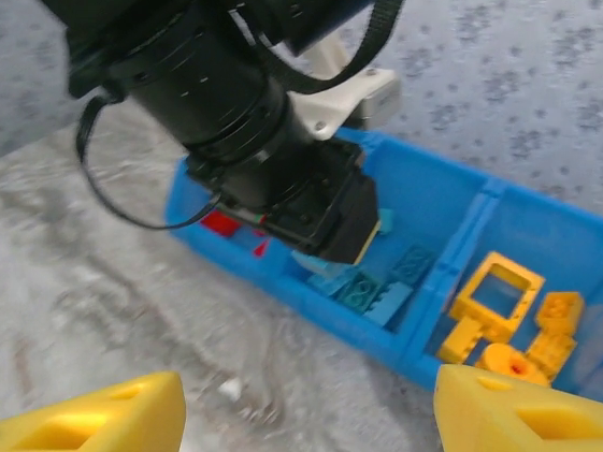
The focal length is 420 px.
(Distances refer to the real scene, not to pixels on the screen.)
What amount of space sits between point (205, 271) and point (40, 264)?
0.638 feet

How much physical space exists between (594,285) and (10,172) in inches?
30.68

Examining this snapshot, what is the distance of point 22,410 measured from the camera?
14.57 inches

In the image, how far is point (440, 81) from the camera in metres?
0.574

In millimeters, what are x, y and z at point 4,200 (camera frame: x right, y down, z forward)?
(-405, -35, 570)

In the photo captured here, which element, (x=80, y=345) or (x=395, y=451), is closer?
(x=395, y=451)

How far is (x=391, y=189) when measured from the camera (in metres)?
0.551

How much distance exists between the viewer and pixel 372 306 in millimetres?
437

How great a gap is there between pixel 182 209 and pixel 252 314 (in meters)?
0.149

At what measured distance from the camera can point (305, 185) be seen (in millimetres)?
226

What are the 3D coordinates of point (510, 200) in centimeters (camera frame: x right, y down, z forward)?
(23.4, -2.9, 46.8)

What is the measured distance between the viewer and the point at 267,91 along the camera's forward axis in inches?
7.39

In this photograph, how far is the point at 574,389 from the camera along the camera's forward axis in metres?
0.358

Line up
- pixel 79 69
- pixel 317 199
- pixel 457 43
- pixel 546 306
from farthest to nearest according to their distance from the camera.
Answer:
pixel 457 43 → pixel 546 306 → pixel 317 199 → pixel 79 69

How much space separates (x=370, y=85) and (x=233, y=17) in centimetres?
10.5

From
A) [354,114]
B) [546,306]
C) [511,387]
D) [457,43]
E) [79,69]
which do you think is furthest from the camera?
[457,43]

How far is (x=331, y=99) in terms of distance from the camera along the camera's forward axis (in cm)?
24.6

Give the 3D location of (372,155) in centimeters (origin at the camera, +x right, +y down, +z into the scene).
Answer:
(8.6, -8.6, 51.2)

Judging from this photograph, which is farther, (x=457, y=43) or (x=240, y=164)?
(x=457, y=43)

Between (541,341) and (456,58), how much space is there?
1.190 ft

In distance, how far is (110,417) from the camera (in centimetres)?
7.0

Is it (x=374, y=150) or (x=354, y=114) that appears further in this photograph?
(x=374, y=150)

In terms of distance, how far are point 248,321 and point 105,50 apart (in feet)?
1.118
